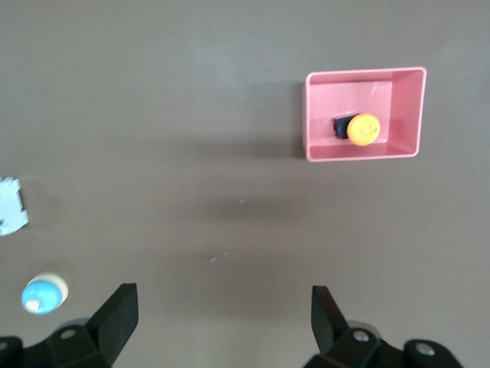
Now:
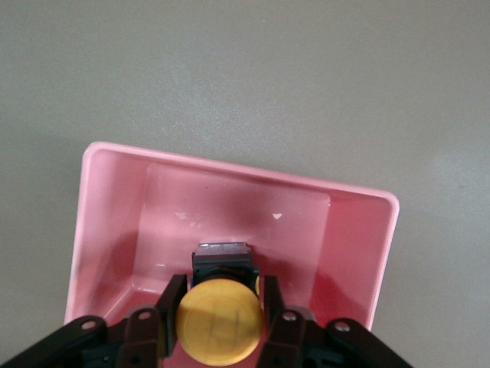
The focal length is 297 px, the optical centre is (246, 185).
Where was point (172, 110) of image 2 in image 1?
[310, 57]
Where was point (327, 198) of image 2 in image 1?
[390, 83]
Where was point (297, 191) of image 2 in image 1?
[375, 82]
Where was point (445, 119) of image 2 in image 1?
[446, 27]
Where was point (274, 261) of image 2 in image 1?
hidden
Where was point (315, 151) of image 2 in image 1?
[380, 61]
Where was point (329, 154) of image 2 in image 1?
[388, 60]
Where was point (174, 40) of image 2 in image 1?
[306, 22]
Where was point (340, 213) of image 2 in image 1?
[398, 87]
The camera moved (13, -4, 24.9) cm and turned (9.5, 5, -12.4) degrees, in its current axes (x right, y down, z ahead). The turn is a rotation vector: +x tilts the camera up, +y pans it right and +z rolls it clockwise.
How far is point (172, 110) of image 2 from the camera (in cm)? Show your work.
In image 1: (310, 57)
Lens distortion: small
With the camera's turn undone = (310, 57) rotated by (-9.5, -5, 12.4) degrees = (300, 126)
Shift in x = 300 - 172 = 128 px
Pixels from centre = 300 - 246 = 54 px
Depth = (focal length * move right - pixels from centre * move ahead) / shift = (297 * 13 - 54 * 24.9) / 128 = (3861 - 1344.6) / 128 = 2516.4 / 128 = 19.7 cm
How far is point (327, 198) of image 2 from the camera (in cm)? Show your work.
In image 1: (390, 83)
Lens distortion: small
With the camera's turn undone = (390, 83) rotated by (-9.5, -5, 12.4) degrees = (367, 166)
Shift in x = 367 - 327 = 40 px
Pixels from centre = 367 - 246 = 121 px
Depth = (focal length * move right - pixels from centre * move ahead) / shift = (297 * 13 - 121 * 24.9) / 40 = (3861 - 3012.9) / 40 = 848.1 / 40 = 21.2 cm
